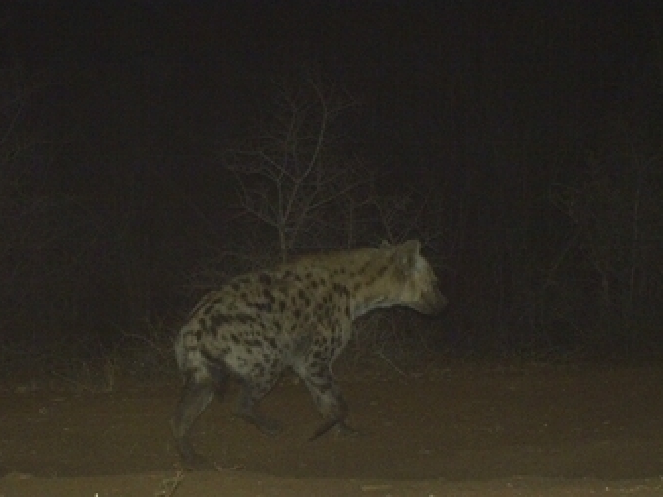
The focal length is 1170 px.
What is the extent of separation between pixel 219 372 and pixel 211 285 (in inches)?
225

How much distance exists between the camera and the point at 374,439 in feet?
35.0

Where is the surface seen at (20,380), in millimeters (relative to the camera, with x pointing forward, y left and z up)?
(14535, 3926, -1661)

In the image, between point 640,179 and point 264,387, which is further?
point 640,179

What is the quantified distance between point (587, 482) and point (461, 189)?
58.0 feet

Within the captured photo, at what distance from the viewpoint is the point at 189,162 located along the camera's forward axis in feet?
99.1

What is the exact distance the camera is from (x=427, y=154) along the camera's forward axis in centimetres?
2664

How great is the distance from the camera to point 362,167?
18337 mm

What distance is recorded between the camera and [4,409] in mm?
12244

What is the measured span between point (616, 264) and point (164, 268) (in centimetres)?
1095

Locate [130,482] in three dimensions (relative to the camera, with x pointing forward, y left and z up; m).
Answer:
(8.58, 1.49, -1.74)

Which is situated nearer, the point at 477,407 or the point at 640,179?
the point at 477,407

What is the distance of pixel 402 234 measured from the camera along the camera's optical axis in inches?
643

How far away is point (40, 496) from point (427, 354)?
8.01 meters

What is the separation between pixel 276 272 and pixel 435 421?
2171 millimetres

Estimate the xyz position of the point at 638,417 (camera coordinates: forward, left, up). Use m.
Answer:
(11.08, -2.84, -1.58)

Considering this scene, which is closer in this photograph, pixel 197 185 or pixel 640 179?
pixel 640 179

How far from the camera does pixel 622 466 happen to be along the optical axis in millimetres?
9034

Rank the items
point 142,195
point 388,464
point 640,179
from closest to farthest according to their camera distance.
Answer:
point 388,464, point 640,179, point 142,195

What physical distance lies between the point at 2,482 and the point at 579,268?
1575cm

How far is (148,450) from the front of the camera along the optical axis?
1052 centimetres

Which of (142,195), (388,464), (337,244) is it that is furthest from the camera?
(142,195)

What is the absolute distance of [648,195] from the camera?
63.8ft
